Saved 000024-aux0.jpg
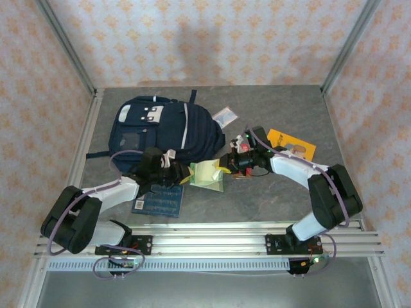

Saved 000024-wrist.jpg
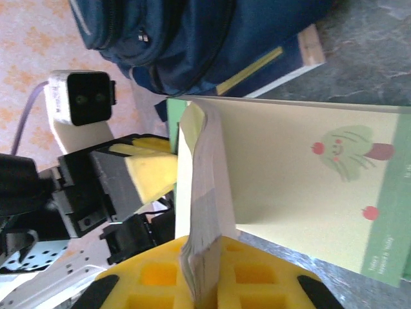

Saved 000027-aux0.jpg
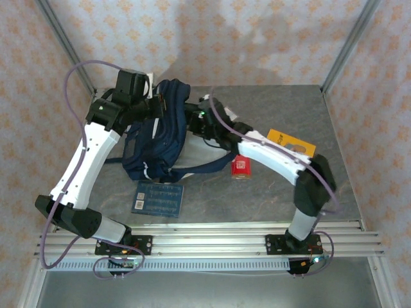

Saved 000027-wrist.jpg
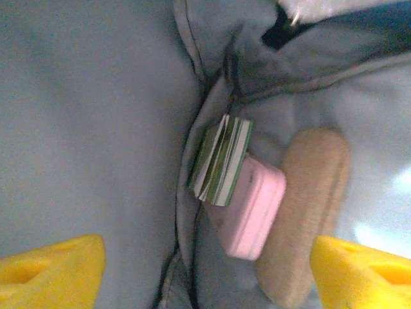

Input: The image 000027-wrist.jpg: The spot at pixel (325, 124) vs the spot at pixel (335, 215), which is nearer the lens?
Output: The spot at pixel (335, 215)
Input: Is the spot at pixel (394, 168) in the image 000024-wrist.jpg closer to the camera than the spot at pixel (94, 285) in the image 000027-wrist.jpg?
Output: Nope
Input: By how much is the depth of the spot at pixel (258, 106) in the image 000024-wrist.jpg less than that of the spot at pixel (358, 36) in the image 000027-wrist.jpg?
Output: 3.1 in
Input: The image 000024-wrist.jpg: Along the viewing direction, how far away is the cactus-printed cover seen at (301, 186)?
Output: 5.5 in
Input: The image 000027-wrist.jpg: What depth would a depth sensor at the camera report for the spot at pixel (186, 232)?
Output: 12.8 in
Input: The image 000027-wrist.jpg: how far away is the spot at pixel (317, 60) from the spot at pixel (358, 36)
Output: 1.5 in
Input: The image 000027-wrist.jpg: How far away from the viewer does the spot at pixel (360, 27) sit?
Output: 8.5 in
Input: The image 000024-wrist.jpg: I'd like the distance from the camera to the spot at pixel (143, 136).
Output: 9.1 in
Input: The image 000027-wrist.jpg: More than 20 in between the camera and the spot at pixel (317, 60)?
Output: Nope
